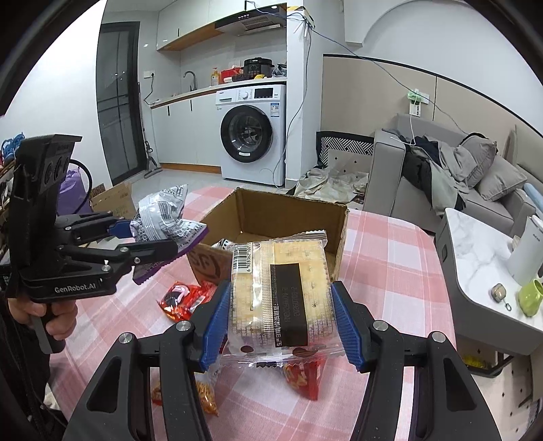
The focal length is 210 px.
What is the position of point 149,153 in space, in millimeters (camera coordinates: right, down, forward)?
(-1923, -1189, 2435)

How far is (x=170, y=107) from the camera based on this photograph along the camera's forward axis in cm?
199.5

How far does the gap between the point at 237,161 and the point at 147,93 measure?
1.900 meters

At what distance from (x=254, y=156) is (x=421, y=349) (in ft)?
6.081

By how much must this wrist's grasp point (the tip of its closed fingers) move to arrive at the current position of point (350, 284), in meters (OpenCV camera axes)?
(0.119, 0.050, 0.212)

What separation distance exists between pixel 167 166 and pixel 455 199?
10.874 ft

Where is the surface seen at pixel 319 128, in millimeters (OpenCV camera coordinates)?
(424, -1165, 2053)

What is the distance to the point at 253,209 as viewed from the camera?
39.6 centimetres

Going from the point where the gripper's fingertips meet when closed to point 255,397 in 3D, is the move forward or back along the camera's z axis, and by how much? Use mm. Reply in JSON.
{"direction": "forward", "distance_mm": 60}

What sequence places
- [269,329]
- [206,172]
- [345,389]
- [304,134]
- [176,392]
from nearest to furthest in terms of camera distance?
[176,392] < [269,329] < [345,389] < [304,134] < [206,172]

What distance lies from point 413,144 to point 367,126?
27.17 inches

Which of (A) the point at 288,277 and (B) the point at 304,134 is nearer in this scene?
(A) the point at 288,277

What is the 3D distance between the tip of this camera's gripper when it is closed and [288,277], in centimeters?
2.8

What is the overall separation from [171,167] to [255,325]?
3.080m

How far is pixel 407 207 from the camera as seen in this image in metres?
1.244

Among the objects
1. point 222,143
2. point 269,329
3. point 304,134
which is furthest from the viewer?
point 222,143

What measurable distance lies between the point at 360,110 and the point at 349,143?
0.396 metres

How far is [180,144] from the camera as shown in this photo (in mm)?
2266

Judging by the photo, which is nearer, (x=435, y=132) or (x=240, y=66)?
(x=435, y=132)

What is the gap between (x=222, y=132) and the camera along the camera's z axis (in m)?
1.747

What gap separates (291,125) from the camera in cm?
154.0

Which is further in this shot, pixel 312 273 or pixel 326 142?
pixel 326 142

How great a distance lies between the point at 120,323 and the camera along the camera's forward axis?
0.246 meters

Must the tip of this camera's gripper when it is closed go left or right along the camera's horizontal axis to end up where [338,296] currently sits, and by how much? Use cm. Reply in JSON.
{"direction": "right", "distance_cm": 2.5}

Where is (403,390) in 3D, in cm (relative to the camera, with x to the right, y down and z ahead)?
(16.1, 20.5, 17.8)

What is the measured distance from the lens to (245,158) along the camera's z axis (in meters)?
1.784

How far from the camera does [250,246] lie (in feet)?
0.392
